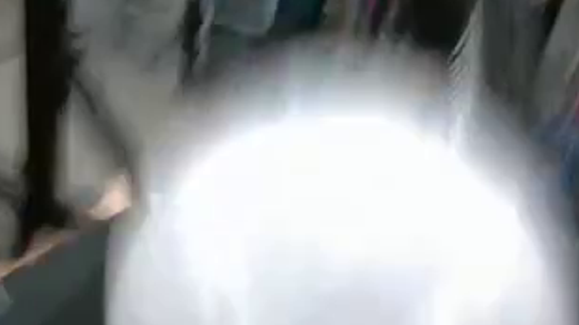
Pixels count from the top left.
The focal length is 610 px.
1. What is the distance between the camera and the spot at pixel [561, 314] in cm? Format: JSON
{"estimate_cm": 7.9}
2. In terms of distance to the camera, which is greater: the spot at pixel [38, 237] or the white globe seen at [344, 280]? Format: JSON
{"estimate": "spot at pixel [38, 237]"}
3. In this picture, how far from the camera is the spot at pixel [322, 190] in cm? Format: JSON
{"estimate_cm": 7.4}
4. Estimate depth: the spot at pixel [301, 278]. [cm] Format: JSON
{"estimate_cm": 7.2}
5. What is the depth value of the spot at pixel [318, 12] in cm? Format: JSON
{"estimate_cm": 251.0}
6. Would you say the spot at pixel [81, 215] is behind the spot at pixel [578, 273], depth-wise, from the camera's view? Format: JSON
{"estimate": true}
